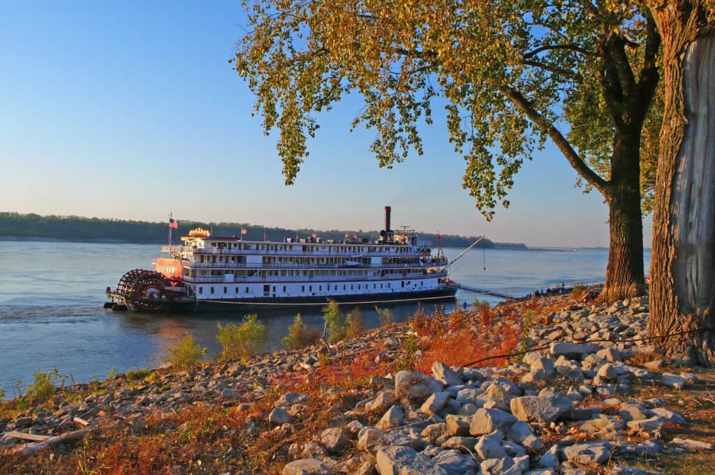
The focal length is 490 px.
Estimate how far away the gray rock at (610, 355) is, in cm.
605.1
